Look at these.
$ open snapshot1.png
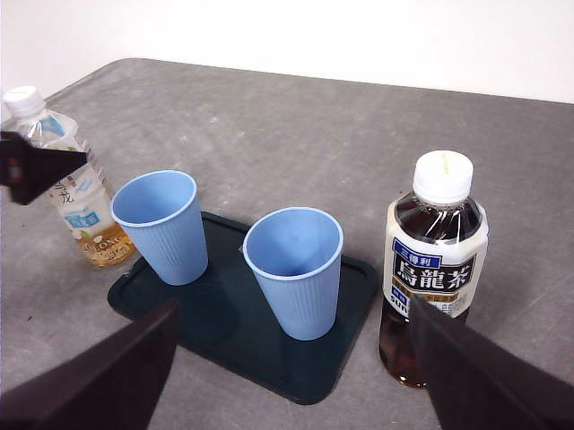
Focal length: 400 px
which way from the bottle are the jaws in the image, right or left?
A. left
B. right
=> A
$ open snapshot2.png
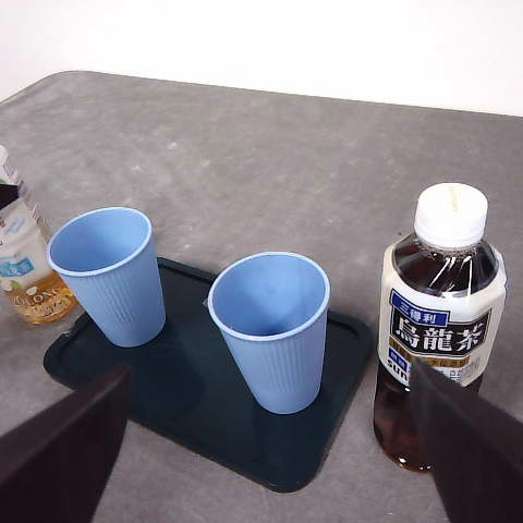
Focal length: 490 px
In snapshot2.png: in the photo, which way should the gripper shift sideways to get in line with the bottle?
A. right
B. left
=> A
